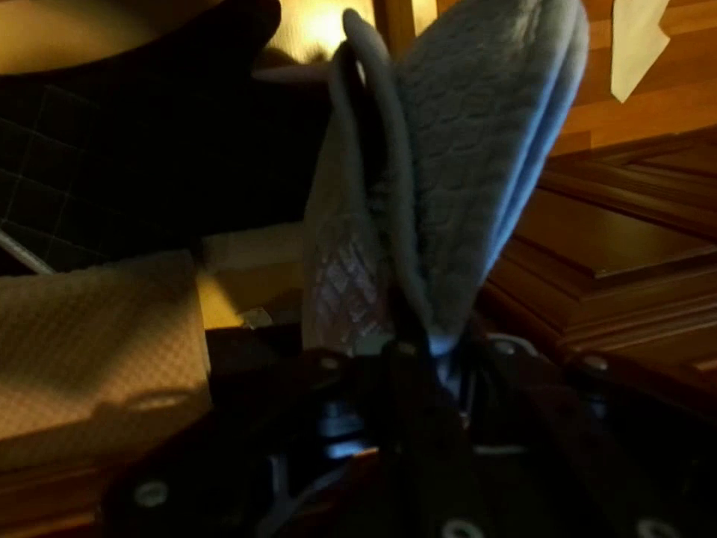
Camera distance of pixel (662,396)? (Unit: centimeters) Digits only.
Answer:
11.3
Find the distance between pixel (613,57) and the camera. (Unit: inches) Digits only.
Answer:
42.7
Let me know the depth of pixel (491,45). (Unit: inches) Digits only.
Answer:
5.8
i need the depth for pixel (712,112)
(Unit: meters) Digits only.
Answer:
1.154
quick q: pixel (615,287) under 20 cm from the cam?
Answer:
no
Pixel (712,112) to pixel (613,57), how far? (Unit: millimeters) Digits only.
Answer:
249
